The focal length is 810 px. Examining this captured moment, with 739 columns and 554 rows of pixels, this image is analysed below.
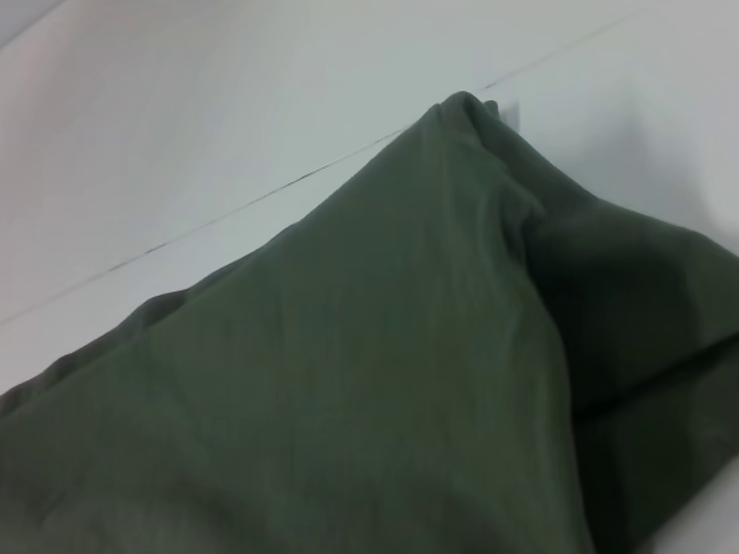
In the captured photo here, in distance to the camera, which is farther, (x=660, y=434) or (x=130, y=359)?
(x=130, y=359)

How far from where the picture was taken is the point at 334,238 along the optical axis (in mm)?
377

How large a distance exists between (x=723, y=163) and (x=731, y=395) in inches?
3.50

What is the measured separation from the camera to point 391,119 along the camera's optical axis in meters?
0.426

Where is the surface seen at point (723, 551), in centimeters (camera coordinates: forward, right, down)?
(20.2, 8.9, 6.9)

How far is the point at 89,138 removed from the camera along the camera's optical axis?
0.707m

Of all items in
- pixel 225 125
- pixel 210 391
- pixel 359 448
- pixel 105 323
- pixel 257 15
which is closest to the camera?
pixel 359 448

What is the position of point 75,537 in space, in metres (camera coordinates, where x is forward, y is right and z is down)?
(0.363, -0.129, 0.115)

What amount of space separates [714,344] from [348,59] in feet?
1.068

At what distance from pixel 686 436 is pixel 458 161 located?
163 millimetres

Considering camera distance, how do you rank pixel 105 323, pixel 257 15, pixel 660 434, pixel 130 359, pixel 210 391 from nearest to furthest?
pixel 660 434 < pixel 210 391 < pixel 130 359 < pixel 105 323 < pixel 257 15

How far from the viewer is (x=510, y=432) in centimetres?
25.2

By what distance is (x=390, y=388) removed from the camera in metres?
0.298

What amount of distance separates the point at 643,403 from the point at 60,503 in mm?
276

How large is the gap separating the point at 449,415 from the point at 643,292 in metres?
0.075

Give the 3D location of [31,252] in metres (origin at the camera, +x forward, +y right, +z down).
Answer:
(0.621, -0.253, -0.018)

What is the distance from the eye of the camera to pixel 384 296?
331 millimetres

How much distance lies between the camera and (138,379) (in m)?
0.406

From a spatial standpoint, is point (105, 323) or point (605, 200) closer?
point (605, 200)

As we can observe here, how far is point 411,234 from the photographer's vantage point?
0.344 meters

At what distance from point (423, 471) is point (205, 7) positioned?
0.580 m

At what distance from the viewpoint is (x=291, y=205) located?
1.417ft

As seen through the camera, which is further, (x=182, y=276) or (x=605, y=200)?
(x=182, y=276)
